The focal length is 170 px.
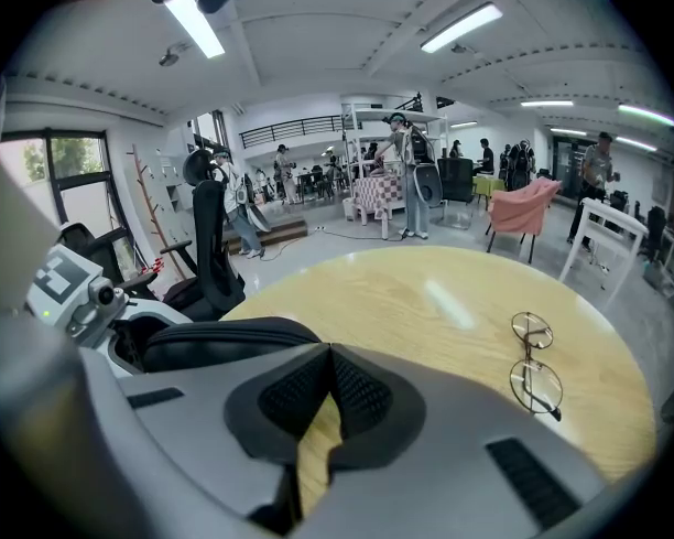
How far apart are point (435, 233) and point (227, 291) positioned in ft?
7.892

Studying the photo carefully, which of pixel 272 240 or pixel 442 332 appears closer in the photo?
pixel 442 332

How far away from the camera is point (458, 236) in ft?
6.220

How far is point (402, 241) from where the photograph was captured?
1969mm

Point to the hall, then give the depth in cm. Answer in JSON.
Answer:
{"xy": [409, 171], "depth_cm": 159.4}

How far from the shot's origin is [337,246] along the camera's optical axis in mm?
2179

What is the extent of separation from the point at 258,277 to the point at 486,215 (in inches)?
157.60

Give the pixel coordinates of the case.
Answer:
(214, 343)

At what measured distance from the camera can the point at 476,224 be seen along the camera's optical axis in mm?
2163

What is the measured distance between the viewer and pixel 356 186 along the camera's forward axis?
2454mm

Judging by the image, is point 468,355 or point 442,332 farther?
point 442,332

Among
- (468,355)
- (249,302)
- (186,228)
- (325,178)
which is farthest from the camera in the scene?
(325,178)

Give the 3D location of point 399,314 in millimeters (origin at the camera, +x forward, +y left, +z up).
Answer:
(185, -72, -53)

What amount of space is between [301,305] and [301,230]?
2714mm

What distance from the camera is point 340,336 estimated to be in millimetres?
175

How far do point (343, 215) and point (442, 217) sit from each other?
1.910 metres

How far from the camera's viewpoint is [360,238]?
2273mm

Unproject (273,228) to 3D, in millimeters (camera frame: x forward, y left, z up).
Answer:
(2796, 1126, 721)

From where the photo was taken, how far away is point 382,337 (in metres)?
0.164
